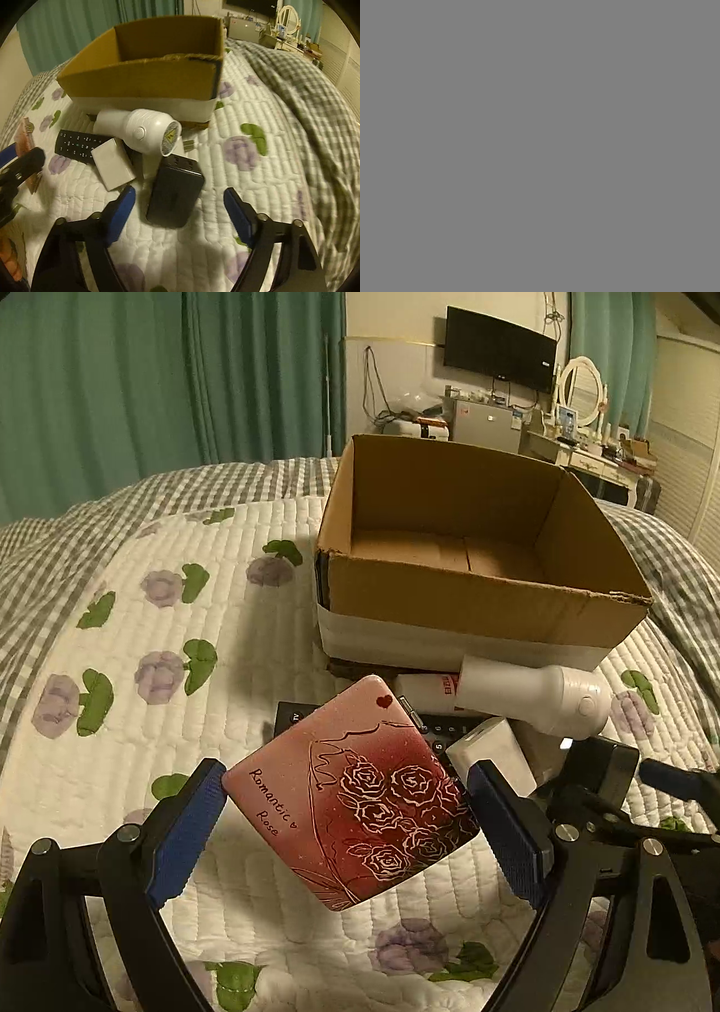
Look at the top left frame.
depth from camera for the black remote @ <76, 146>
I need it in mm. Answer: Looks like 167 mm.
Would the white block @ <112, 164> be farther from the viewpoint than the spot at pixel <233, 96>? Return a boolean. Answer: False
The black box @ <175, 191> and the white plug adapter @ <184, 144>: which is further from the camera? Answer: I think the white plug adapter.
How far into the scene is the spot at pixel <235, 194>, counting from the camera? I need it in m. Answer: 0.094 m, roughly.
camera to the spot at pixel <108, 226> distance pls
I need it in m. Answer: It's 0.061 m away.
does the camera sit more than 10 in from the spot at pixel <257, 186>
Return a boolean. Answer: False
